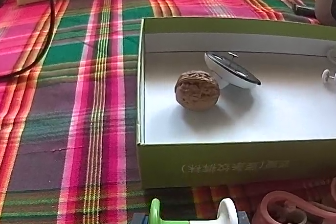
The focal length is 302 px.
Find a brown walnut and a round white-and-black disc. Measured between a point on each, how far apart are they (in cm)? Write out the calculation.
Brown walnut: at (196, 89), depth ≈ 19.3 cm
Round white-and-black disc: at (231, 70), depth ≈ 20.3 cm
Offset in the image plane ≈ 2.9 cm
Depth offset = 20.3 - 19.3 = 1.0 cm
Straight-line distance = √(offset in the image plane² + depth offset²) = √(2.9² + 1.0²) = 3.1 cm
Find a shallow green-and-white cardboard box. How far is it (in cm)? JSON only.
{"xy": [286, 154], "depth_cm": 15.2}
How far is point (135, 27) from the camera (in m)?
0.297
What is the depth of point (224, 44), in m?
0.258
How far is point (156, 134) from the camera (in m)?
0.190
